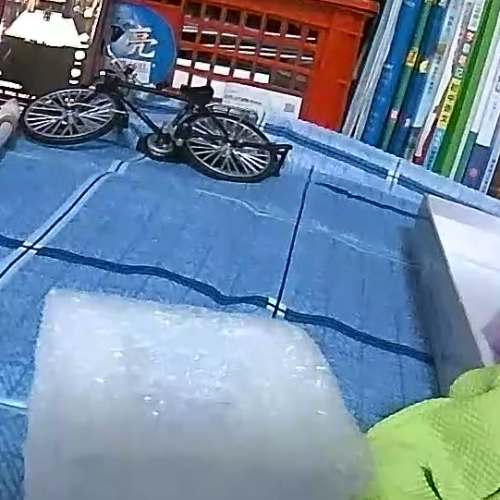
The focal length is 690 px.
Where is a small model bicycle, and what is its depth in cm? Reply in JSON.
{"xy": [212, 139], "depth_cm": 45.7}
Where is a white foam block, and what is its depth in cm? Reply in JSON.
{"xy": [197, 447], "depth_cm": 11.8}
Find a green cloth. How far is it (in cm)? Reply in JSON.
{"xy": [474, 468], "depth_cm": 14.4}
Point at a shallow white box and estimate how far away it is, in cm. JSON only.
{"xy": [474, 259], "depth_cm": 37.3}
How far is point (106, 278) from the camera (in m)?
0.281
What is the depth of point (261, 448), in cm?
11.9
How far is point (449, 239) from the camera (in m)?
0.374
